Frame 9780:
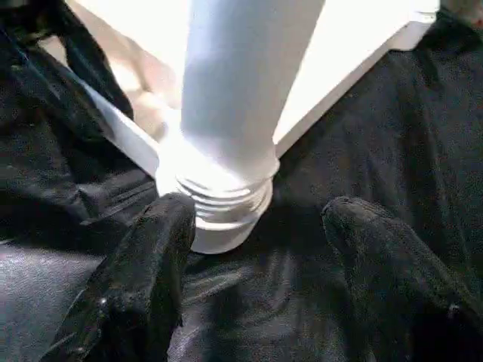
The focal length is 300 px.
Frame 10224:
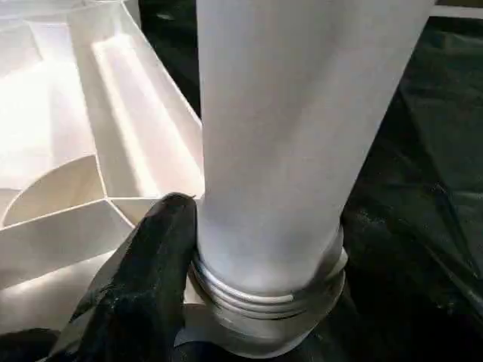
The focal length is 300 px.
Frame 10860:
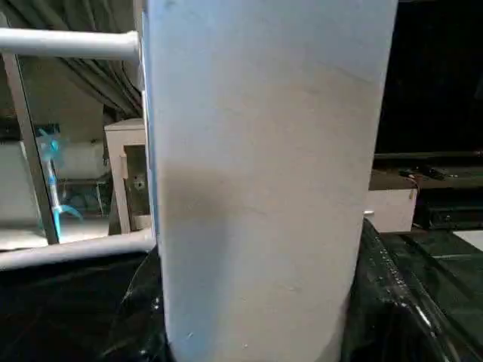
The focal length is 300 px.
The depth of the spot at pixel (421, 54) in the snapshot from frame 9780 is 0.336m.
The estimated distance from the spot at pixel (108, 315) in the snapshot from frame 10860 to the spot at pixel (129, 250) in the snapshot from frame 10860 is 0.169m.
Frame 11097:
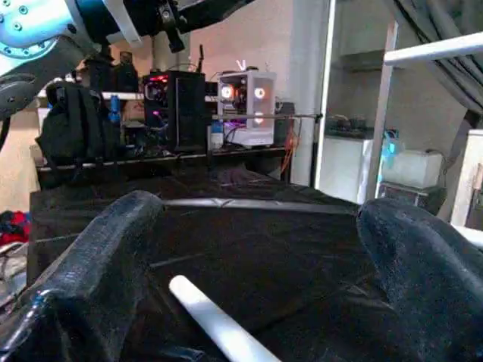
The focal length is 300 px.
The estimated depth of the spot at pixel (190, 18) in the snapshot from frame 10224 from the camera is 0.378m.
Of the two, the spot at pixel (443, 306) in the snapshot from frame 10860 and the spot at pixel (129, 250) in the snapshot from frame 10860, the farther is the spot at pixel (129, 250) in the snapshot from frame 10860.
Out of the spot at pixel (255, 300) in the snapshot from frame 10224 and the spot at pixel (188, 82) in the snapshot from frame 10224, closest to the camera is the spot at pixel (255, 300) in the snapshot from frame 10224.
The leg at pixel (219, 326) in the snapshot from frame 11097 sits 0.293m from the camera.
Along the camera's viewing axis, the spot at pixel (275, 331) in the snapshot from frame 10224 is 0.084m out.
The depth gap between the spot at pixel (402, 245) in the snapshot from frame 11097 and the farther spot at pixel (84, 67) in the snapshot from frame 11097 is 1.439m.
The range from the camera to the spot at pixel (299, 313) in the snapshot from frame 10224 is 0.084m.
